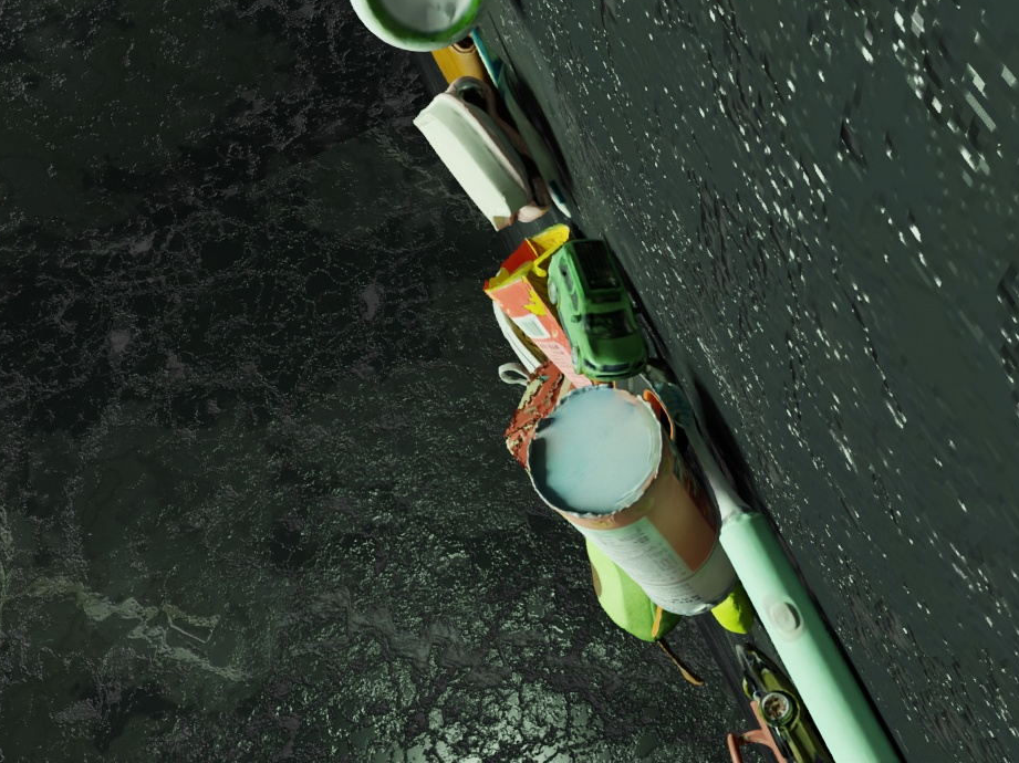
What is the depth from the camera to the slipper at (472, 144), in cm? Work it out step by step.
Opposite edges: (441, 92), (536, 219)
Actual size across the line of sight: about 11.0 cm
Size in pixels = sqrt((536 - 441)^2 + (219 - 92)^2) = 159 px
Focal length: about 1020 px
Distance = focal length * actual size / size in pixels = 1020 * 11.0 / 159 = 70.6 cm
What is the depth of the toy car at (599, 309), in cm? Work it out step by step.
Opposite edges: (572, 240), (620, 380)
Actual size across the line of sight: about 8.4 cm
Size in pixels = sqrt((620 - 572)^2 + (380 - 240)^2) = 148 px
Distance = focal length * actual size / size in pixels = 1020 * 8.4 / 148 = 57.9 cm
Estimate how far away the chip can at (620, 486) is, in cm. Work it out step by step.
Opposite edges: (568, 393), (695, 615)
Actual size across the line of sight: about 14.4 cm
Size in pixels = sqrt((695 - 568)^2 + (615 - 393)^2) = 256 px
Distance = focal length * actual size / size in pixels = 1020 * 14.4 / 256 = 57.4 cm
